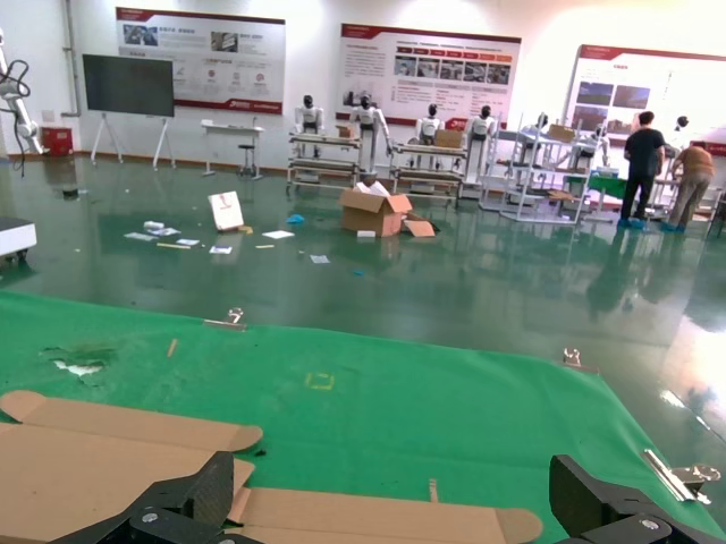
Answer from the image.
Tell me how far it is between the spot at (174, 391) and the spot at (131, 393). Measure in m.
0.05 meters
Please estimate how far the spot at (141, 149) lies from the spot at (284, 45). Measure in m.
2.03 meters
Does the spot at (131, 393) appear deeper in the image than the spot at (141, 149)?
no
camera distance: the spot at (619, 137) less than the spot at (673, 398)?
no
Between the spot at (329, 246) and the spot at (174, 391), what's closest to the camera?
the spot at (174, 391)
